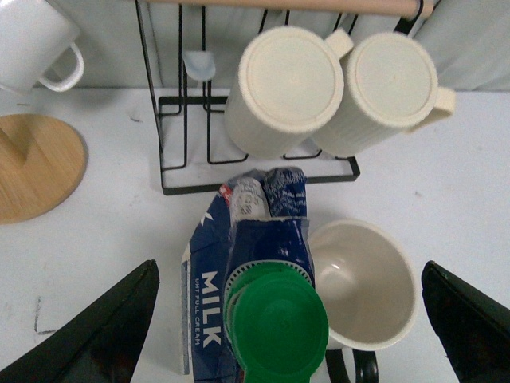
Operator: To land on the small white mug, should the cup move up or down on screen?
Robot: up
Operator: To back off from the cup, should the gripper slide right or left?
Robot: left
Operator: Which direction, right or left, would a robot push the small white mug to get it to the cup?
Robot: right
